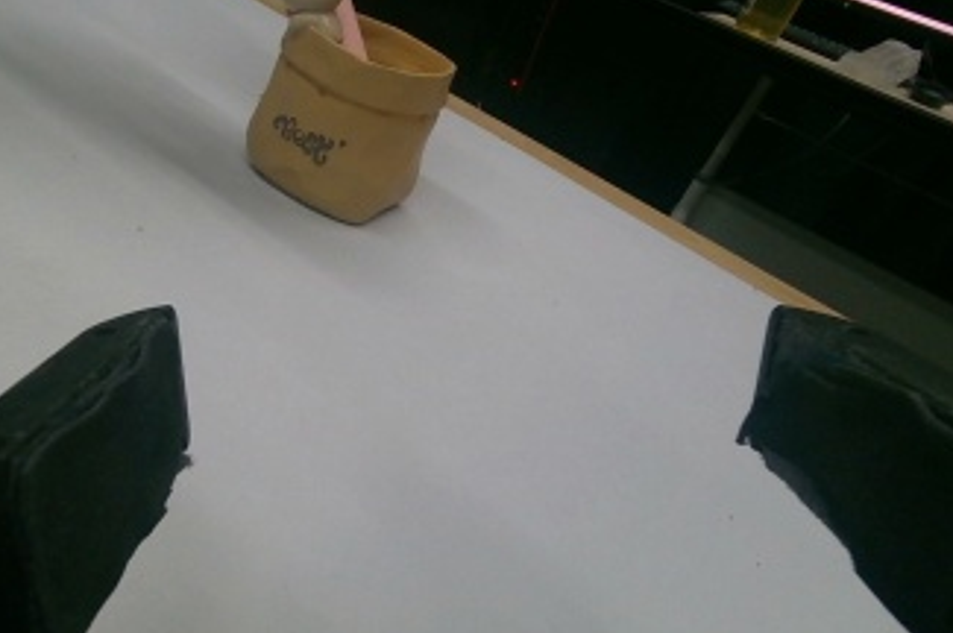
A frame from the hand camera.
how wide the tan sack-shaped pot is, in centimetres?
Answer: 7.2 centimeters.
